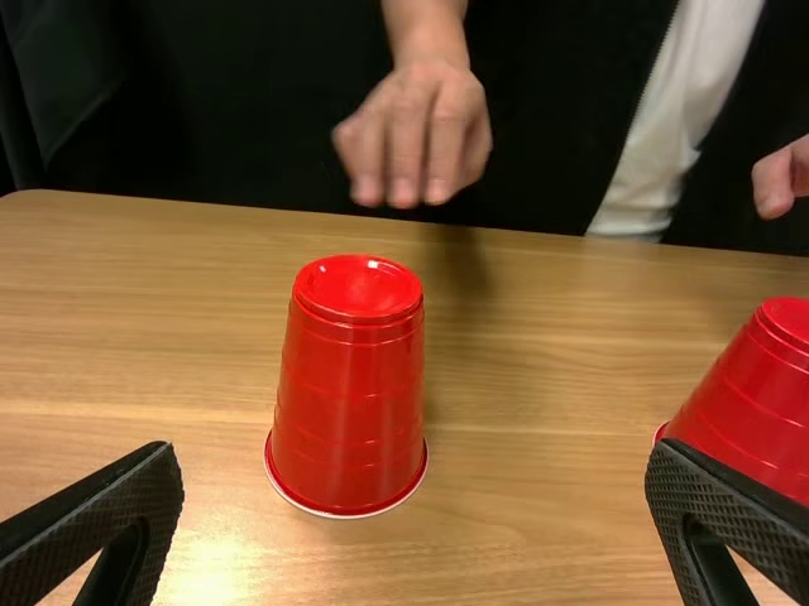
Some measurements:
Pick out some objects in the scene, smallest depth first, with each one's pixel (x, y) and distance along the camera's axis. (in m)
- red plastic cup: [345, 439], 0.236 m
- red plastic cup: [750, 414], 0.253 m

